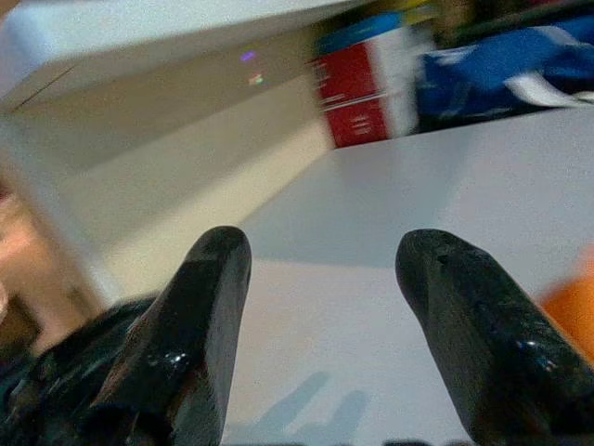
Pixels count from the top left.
What's the camera's distance to the point at (245, 432) (inches)? Approximately 11 inches.
What's the camera's distance to the point at (242, 248) (inches)? Approximately 4 inches.
What's the camera's distance to the point at (157, 247) (inches)? Approximately 21 inches.
What's the camera's distance to the point at (338, 44) (inches)? Approximately 31 inches.
